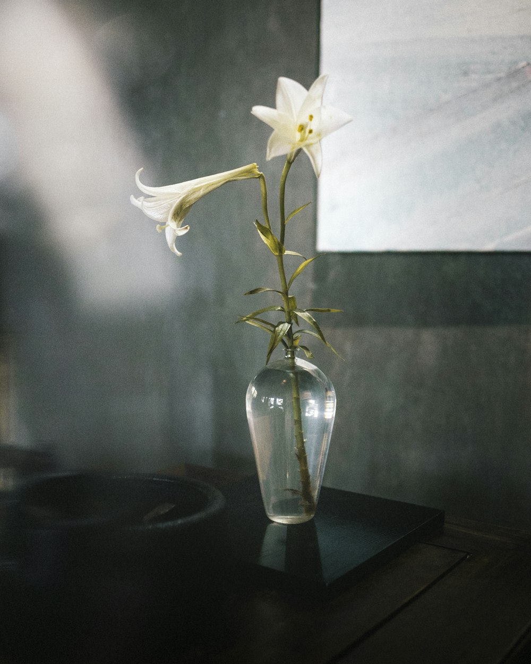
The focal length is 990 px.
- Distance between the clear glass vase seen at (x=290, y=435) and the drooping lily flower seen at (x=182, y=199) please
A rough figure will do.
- The direct distance between the clear glass vase seen at (x=290, y=435) and the drooping lily flower seen at (x=182, y=199) works out to 30cm.
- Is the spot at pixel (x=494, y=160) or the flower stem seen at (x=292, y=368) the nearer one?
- Comparing the spot at pixel (x=494, y=160) with the flower stem seen at (x=292, y=368), the nearer to the camera is the flower stem seen at (x=292, y=368).
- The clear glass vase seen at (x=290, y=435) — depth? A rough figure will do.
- The camera is separated from the clear glass vase seen at (x=290, y=435) by 113cm.
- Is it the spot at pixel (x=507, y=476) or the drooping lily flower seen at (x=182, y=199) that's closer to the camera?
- The spot at pixel (x=507, y=476) and the drooping lily flower seen at (x=182, y=199) differ in depth, and the closer of them is the drooping lily flower seen at (x=182, y=199).
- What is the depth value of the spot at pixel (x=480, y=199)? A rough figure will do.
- The range from the camera to the spot at pixel (x=480, y=199) is 156cm.
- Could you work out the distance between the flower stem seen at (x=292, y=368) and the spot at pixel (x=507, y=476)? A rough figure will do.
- Between the flower stem seen at (x=292, y=368) and the spot at pixel (x=507, y=476), the distance is 58cm.
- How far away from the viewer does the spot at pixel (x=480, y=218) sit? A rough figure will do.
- The photo places the spot at pixel (x=480, y=218) at a depth of 156cm.
